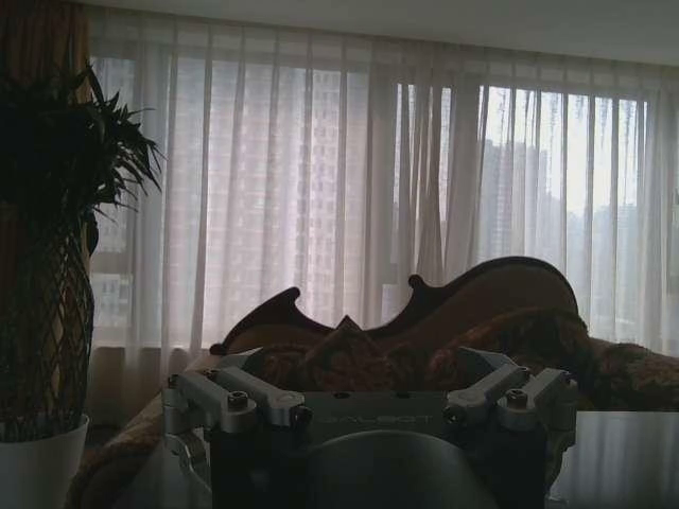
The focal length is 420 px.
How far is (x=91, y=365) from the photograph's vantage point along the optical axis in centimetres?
228.9

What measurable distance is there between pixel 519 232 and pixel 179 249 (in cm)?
203.2

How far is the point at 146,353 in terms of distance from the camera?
2333mm

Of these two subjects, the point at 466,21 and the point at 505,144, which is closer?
the point at 466,21

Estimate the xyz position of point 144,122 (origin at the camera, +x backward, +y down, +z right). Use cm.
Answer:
(-233.4, -76.0, -110.0)

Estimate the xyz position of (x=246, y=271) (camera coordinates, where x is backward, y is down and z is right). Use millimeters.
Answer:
(-2380, 84, -533)

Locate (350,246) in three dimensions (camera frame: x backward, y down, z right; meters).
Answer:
(-2.441, -0.064, 0.061)

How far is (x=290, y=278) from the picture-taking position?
2401 millimetres

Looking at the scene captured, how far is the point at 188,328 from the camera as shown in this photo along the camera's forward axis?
2.345 meters

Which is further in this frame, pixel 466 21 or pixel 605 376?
pixel 466 21

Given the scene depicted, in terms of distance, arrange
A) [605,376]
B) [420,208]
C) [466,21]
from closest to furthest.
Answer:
[605,376] → [466,21] → [420,208]

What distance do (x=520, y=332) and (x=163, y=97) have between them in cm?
220.6

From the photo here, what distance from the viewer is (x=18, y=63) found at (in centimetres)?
209.4

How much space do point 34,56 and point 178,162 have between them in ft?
2.784

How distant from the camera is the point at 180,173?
234.5 cm

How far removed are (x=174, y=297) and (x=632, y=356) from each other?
2.179m

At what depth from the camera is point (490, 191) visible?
8.401ft

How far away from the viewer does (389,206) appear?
8.092 feet

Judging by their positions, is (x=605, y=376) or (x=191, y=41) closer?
(x=605, y=376)

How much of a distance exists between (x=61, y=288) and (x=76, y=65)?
1.278 meters

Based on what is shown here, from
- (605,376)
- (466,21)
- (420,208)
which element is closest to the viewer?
(605,376)

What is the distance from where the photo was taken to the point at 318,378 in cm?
144.4

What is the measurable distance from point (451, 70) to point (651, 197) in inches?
60.59
